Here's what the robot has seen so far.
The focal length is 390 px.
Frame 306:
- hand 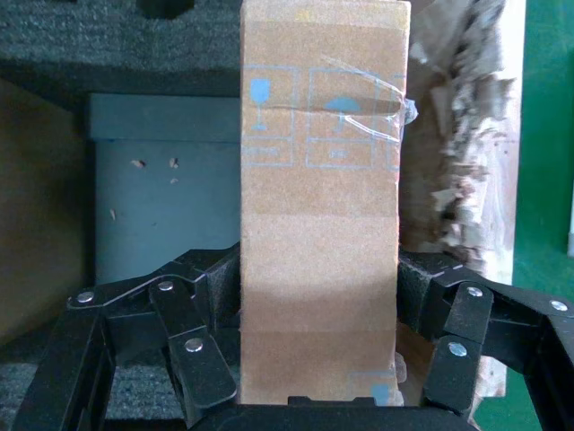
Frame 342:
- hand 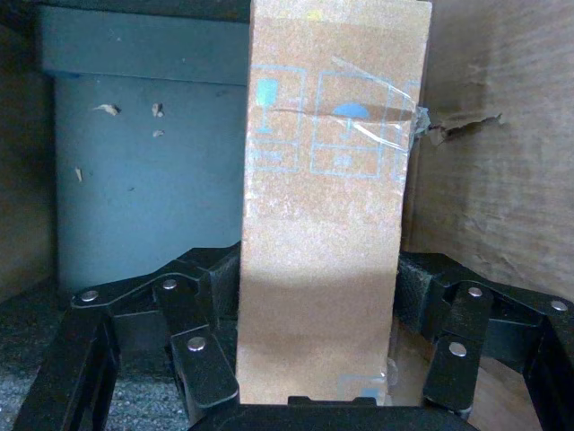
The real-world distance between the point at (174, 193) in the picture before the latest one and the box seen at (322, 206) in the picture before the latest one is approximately 10.7 in.
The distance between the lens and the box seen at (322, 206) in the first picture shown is 5.0 in.
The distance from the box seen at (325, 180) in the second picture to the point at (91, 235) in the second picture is 9.3 in.
